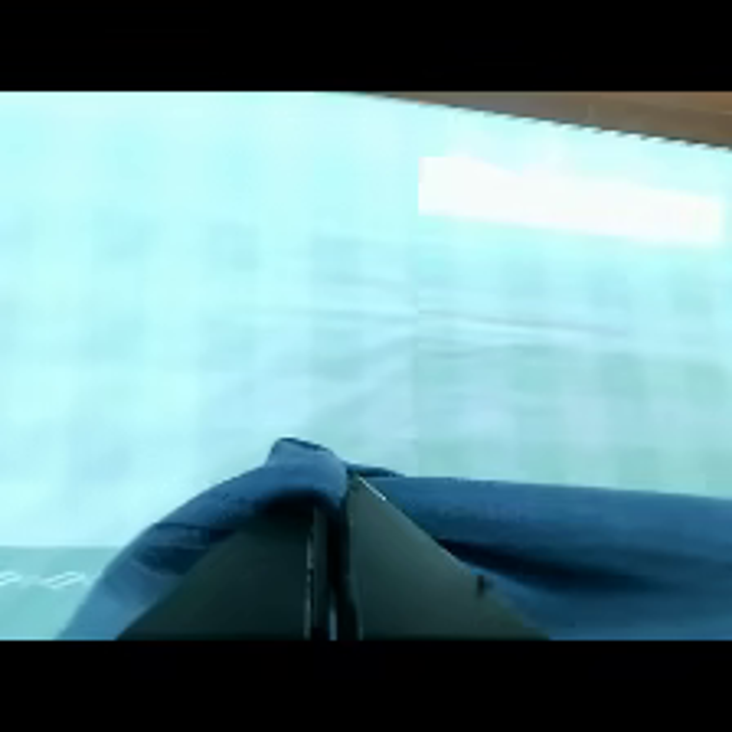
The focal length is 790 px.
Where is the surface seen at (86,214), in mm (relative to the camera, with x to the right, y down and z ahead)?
(-175, -113, 539)

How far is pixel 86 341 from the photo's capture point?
51.0 cm

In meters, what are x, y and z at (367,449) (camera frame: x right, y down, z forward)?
(0.018, 0.048, 0.537)

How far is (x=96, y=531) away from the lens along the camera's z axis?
470mm

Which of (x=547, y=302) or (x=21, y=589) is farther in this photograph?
(x=547, y=302)

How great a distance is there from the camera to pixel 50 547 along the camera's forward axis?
18.15 inches

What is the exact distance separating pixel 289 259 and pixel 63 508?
0.230 m

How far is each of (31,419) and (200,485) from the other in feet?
0.366

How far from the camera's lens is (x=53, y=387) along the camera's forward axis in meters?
0.495

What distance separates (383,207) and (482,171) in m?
0.096

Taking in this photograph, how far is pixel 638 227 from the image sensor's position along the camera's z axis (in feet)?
2.168

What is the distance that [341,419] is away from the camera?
54.0 cm

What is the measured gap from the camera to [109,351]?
0.512 m

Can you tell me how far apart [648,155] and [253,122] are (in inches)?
13.74

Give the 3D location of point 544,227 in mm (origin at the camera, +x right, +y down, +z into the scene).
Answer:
(164, -123, 635)

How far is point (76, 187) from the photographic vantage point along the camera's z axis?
0.544 metres

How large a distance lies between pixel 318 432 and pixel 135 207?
20.4 cm

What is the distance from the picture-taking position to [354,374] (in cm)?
55.4

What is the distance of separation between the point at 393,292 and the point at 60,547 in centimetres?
29.1
